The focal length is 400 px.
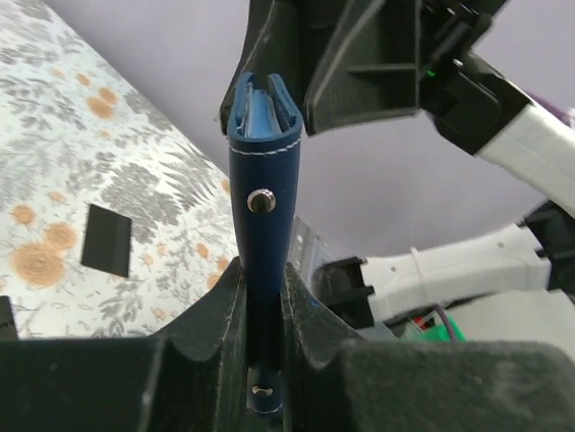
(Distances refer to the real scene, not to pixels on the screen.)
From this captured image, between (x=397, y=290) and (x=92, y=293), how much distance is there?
327 millimetres

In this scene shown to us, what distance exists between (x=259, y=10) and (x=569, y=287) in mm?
422

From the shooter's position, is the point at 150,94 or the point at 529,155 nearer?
the point at 529,155

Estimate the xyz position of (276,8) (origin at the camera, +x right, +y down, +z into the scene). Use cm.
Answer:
(-0.6, -10.5, 20.2)

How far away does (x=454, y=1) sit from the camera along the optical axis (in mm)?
258

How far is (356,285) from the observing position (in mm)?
473

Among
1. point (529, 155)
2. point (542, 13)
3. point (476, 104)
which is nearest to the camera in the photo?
point (476, 104)

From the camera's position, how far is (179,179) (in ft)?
1.94

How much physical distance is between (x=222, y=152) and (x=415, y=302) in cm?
43.9

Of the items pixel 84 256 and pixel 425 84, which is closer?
pixel 425 84

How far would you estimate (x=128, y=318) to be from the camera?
392 mm

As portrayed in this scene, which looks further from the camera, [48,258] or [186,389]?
[48,258]

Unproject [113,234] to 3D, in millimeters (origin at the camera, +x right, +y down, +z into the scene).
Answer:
(-197, 21, 441)

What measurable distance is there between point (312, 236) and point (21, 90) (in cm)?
54.1

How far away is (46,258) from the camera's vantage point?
1.196 feet

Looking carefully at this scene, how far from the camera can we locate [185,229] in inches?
21.12

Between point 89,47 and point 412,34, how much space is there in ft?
1.94

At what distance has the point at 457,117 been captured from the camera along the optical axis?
30.2 centimetres

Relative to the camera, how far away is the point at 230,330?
0.08m

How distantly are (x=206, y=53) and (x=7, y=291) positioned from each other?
0.48 meters

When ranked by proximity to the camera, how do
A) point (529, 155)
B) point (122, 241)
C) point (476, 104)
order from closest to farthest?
point (476, 104) < point (529, 155) < point (122, 241)

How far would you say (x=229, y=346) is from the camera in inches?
2.78

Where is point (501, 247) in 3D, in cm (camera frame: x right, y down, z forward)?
(23.5, 3.4, 44.6)
